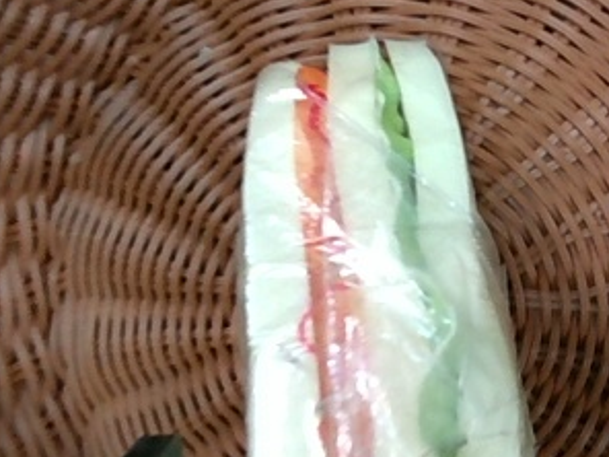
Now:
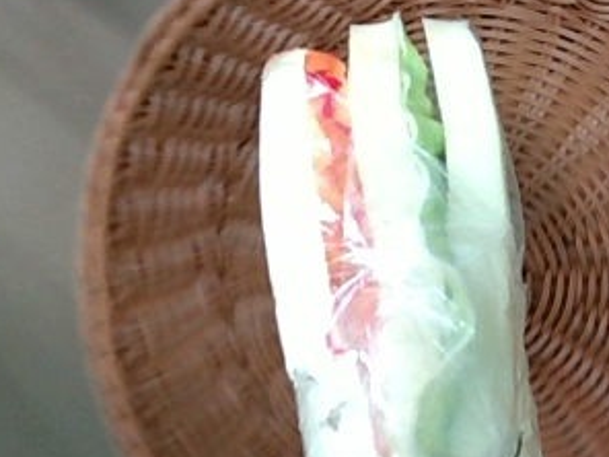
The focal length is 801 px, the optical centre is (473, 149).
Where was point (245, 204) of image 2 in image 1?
[93, 169]
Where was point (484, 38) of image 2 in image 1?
out of view
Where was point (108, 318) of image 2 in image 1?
out of view
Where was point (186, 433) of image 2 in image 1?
out of view
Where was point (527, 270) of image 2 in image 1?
hidden
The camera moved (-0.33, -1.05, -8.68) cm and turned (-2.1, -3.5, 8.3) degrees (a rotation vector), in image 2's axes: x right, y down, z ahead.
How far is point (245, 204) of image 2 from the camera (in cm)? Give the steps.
Match in image 1: (93, 169)
Lens distortion: small
Without the rotation = (93, 169) rotated by (2.1, 3.5, -8.3) degrees = (156, 189)
Disparity in x = 156 - 245 = -89 px
Pixels from centre = 156 - 473 = -317 px
Depth = (focal length · move right - pixels from centre · move ahead) / disparity = (801 · (-0.33) - (-317) · (-8.68)) / (-89) = (-264.33 - 2751.56) / (-89) = -3015.89 / (-89) = 33.9 cm
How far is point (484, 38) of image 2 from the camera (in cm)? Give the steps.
Match in image 1: out of view, so can't triangulate
Depth ≈ 30.9 cm
